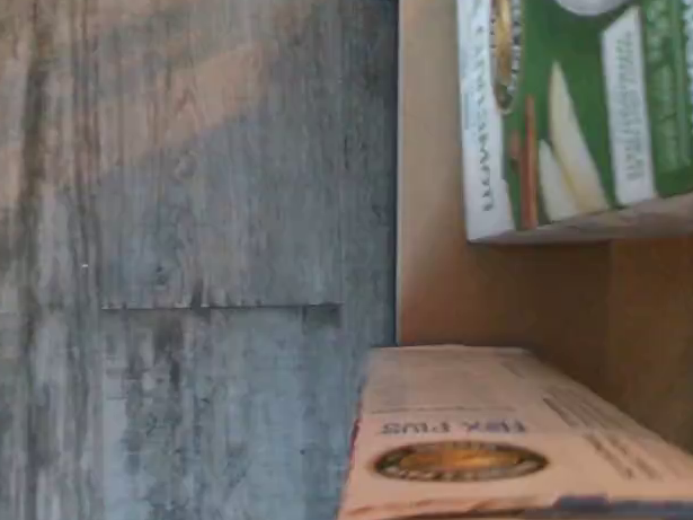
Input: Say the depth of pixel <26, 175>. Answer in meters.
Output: 0.38 m
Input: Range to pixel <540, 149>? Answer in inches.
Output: 7 in
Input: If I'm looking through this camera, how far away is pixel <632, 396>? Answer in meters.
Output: 0.30 m
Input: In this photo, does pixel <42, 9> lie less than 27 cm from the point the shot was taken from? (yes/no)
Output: No
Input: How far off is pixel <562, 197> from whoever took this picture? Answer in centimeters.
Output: 18 cm
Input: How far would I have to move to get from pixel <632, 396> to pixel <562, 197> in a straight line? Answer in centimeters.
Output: 16 cm
